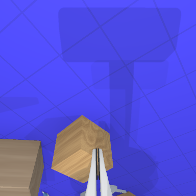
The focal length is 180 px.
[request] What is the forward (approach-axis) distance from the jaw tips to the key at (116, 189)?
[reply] 6.3 centimetres
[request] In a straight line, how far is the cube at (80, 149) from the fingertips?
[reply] 3.9 centimetres
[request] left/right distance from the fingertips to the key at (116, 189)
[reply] right by 3.8 centimetres
